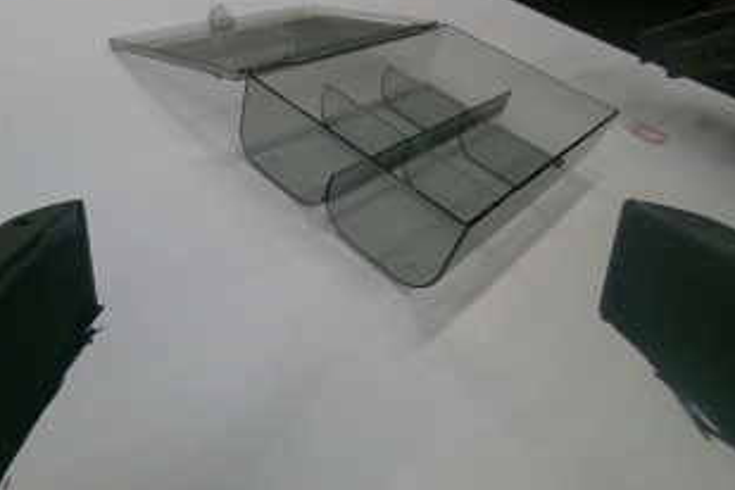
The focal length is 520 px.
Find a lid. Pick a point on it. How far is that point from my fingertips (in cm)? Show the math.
Where the fingertips would meet: at (338, 218), depth ≈ 11.2 cm
Lid: at (227, 48), depth ≈ 34.2 cm
Ahead = object depth - fingertip depth = 34.2 - 11.2 = 23.0 cm
Right of the fingertips ≈ -5.3 cm
Down from the fingertips ≈ -10.8 cm
Total distance = √(ahead² + right² + down²) = √(23.0² + (-5.3)² + (-10.8)²) = 26.0 cm
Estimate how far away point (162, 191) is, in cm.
23.4
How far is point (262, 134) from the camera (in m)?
0.248
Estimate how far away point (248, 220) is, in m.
0.232
